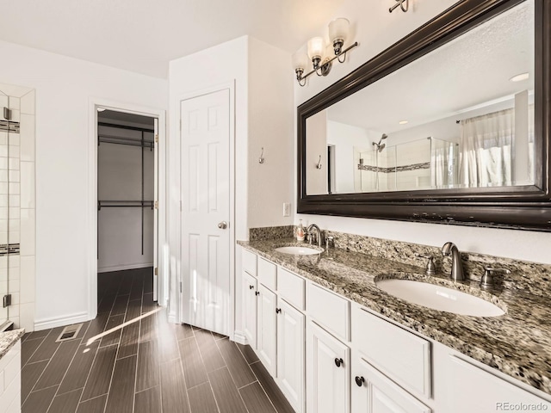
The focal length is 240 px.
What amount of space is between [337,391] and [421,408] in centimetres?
41

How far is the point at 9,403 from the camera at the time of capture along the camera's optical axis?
0.75 metres

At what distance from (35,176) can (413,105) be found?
314cm

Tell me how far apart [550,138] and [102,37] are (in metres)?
3.02

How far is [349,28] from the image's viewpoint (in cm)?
168

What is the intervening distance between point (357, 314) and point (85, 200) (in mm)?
2768

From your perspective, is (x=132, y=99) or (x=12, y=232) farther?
(x=132, y=99)

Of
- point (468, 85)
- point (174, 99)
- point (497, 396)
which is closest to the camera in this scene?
point (497, 396)

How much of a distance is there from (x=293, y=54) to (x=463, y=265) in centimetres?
217

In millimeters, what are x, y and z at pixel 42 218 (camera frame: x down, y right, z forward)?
(118, -2203, 2295)

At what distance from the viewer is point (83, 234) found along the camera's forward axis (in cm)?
247

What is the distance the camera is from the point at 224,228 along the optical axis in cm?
213

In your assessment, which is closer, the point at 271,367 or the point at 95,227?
the point at 271,367

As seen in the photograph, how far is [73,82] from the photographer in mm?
2434

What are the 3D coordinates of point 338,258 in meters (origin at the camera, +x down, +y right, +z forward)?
(0.31, 0.38, 1.45)

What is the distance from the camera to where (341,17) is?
1742 millimetres

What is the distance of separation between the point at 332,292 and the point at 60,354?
7.37 feet

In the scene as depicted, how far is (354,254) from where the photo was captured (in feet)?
5.20

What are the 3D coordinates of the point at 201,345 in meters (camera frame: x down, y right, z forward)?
(1.16, -0.61, 2.02)

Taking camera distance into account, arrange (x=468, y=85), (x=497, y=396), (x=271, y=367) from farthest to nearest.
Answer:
1. (x=271, y=367)
2. (x=468, y=85)
3. (x=497, y=396)

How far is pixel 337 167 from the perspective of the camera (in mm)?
1818

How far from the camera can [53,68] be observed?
7.70 ft
